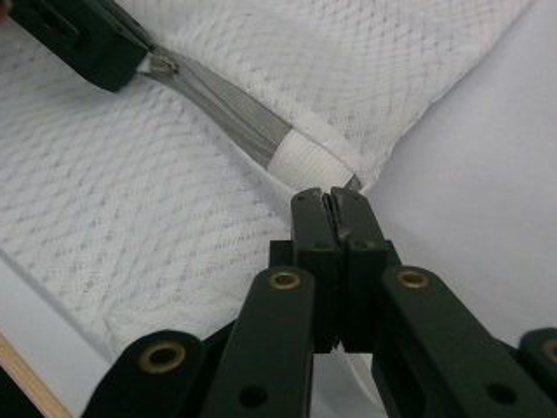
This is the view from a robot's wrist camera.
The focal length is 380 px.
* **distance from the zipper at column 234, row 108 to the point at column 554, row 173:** 12.1 cm
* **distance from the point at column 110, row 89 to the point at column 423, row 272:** 12.3 cm
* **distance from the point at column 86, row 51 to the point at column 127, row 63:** 1.3 cm
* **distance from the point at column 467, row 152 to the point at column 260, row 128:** 8.2 cm
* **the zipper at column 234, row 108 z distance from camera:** 13.3 cm
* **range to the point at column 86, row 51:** 12.4 cm
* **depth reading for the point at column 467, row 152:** 14.4 cm
